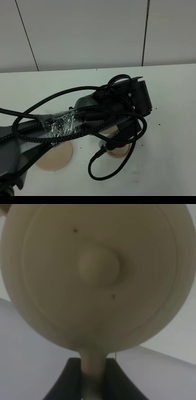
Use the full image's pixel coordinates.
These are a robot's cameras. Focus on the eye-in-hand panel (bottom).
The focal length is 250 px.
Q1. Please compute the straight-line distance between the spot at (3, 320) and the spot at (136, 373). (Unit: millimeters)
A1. 247 millimeters

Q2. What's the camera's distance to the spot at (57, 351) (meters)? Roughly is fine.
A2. 0.44 meters

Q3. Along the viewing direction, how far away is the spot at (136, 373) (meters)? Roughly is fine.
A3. 0.45 meters

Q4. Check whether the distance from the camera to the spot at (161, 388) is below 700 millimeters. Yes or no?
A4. yes

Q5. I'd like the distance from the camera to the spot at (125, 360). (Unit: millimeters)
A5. 438 millimeters

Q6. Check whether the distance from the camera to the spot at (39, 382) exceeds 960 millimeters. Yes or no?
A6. no

